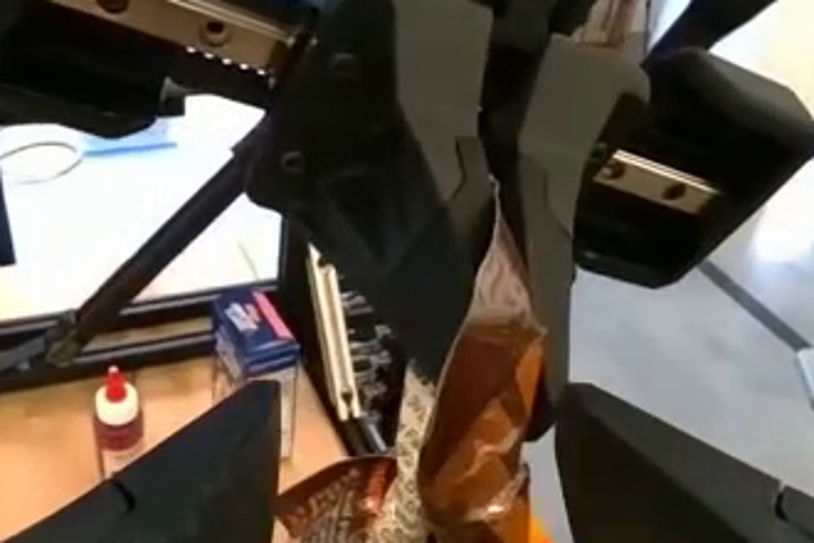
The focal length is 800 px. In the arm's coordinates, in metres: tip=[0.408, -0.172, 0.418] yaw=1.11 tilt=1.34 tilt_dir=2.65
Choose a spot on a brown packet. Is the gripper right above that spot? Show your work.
Brown packet: pixel (440, 529)
Going straight down, the gripper lands at: (390, 535)
Offset right in the image ≈ 0.006 m
Offset up in the image ≈ -0.004 m
Image right, in the arm's axes = (cos(yaw), sin(yaw)) = (cos(1.11), sin(1.11)) = (0.445, 0.896)
Image up, in the arm's axes = (-sin(yaw), cos(yaw)) = (-0.896, 0.445)
Move = offset right × image right + offset up × image up = 0.006 × (0.445, 0.896) + (-0.004) × (-0.896, 0.445) = (0.006, 0.004) m
New position = tip + move = (0.408, -0.172) + (0.006, 0.004) = (0.414, -0.168) m
Length of the move = √(0.006² + 0.004²) = 0.007 m
Lined up (within 0.02 m)? 0.007 < 0.02, so yes
